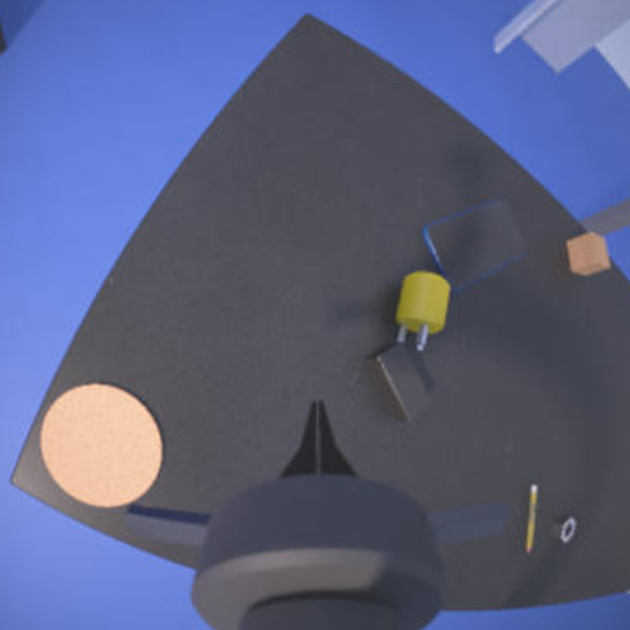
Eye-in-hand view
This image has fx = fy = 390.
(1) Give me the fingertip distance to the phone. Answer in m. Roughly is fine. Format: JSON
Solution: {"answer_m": 0.31}
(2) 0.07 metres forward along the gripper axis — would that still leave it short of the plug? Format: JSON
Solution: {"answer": true}
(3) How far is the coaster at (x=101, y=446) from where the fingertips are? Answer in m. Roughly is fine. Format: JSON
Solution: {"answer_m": 0.17}
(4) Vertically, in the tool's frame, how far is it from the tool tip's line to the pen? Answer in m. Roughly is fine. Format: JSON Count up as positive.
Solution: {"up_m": -0.26}
